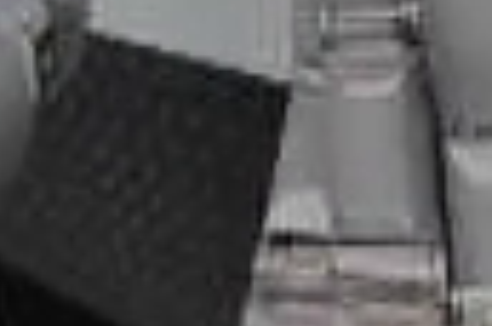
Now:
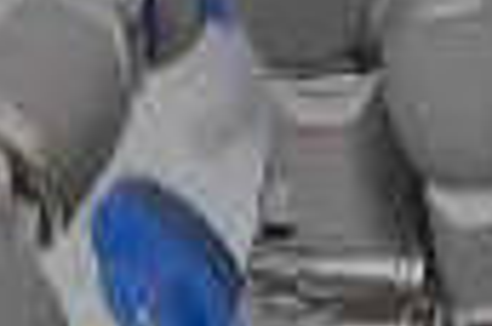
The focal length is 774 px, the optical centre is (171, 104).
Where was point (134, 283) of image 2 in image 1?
out of view
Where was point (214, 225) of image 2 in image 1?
out of view
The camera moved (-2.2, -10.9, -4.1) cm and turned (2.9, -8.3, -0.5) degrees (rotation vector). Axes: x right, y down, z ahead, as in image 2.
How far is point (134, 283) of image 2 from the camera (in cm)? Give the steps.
Same point in image 1: out of view, so can't triangulate
Depth: about 22.7 cm
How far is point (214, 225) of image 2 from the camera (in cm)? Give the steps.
Same point in image 1: out of view, so can't triangulate
Depth: about 21.3 cm
